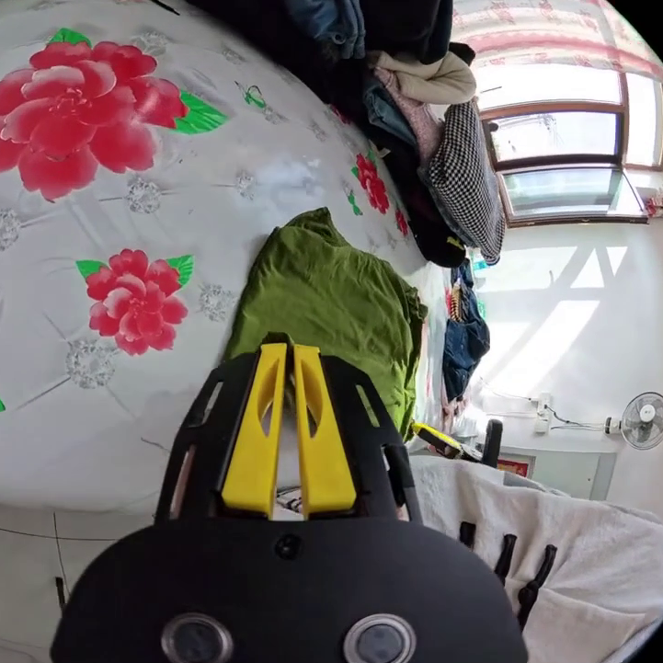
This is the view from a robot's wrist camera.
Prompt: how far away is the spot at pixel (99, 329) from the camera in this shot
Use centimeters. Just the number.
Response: 13.3

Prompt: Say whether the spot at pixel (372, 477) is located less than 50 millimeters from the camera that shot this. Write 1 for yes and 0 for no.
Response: 0

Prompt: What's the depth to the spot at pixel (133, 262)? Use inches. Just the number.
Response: 6.2

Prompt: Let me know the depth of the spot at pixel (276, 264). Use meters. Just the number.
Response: 0.271

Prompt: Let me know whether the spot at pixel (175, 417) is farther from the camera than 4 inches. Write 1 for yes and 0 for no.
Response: 1

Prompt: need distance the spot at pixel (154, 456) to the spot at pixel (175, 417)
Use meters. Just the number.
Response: 0.036

